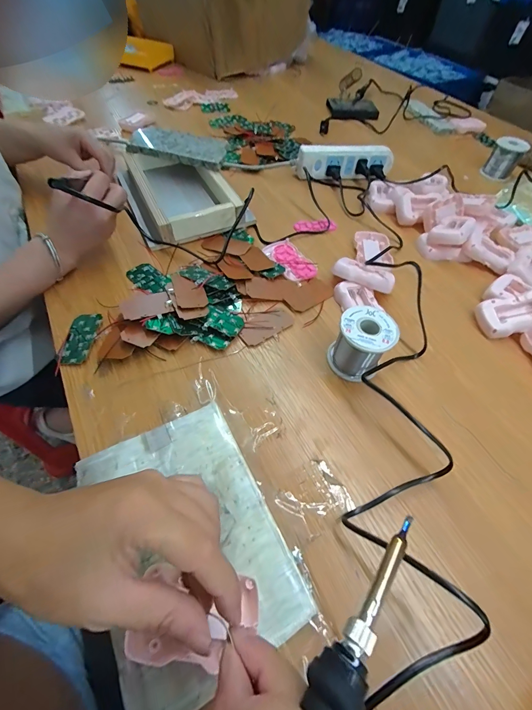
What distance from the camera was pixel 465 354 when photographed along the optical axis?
40.4cm

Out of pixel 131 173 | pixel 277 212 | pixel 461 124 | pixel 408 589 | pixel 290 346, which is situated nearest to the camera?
pixel 408 589

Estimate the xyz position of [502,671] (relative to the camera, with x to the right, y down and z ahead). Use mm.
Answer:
(175, 234, 229)

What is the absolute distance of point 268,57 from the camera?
1.03 meters

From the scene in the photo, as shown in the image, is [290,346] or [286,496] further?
[290,346]

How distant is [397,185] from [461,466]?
0.52 metres

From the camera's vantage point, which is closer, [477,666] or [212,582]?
[212,582]

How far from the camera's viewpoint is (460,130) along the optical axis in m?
0.81

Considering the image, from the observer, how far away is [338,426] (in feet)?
1.08

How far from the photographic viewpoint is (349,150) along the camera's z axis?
604 millimetres

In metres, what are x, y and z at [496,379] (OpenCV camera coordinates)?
(0.287, 0.030, 0.386)

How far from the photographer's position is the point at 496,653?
0.771 feet

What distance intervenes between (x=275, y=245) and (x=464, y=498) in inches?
16.05

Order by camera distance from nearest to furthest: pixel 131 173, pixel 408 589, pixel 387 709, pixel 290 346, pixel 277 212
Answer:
pixel 387 709, pixel 408 589, pixel 290 346, pixel 131 173, pixel 277 212

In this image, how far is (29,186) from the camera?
593mm

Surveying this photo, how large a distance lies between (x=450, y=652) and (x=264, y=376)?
26.2 cm

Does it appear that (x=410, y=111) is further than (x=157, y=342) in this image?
Yes

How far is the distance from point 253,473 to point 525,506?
0.863 feet

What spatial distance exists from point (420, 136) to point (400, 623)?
100.2cm

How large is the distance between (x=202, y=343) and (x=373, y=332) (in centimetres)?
19.7

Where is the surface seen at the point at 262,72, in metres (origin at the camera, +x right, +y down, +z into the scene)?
(-0.013, -0.946, 1.038)

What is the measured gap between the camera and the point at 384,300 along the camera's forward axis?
1.440ft

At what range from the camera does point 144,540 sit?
0.14 m
